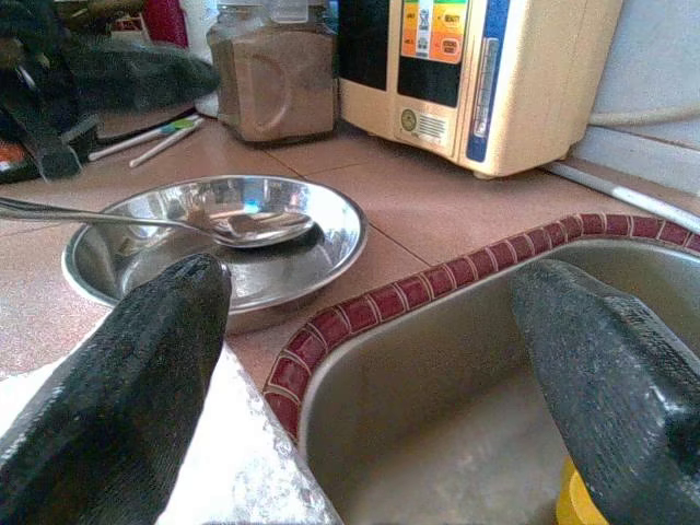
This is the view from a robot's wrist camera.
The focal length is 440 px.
Estimate the distance between the camera and the surface at (609, 225). Roughly is fine.

roughly 0.33 metres

Tell me which of the surface at (594, 55) and the surface at (357, 310) is more distant from the lens.

the surface at (594, 55)

Find the depth of the surface at (614, 494). Roughly is fine.

roughly 0.06 metres

How far is the surface at (101, 341) from me, looking through this camera? Roughly is fine.

roughly 0.06 metres

Measured from the camera, is the surface at (84, 244) farther than the surface at (292, 179)? Write 1 for yes and 0 for no.

0

